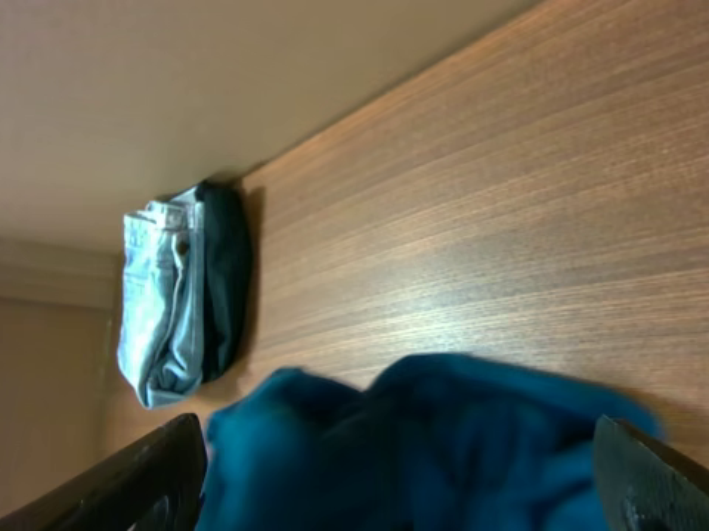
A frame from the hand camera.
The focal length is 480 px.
Test item: indicate whether the blue garment located at (x=445, y=450) is located left or right of the gripper. right
Find how much the blue garment located at (x=445, y=450) is above or below the end effector axis, per the wrist camera. Answer in centimetres. Use signs: + is down. +18.2
Give the depth of the blue garment located at (x=445, y=450) relative to the camera. Answer in centimetres. 32.9
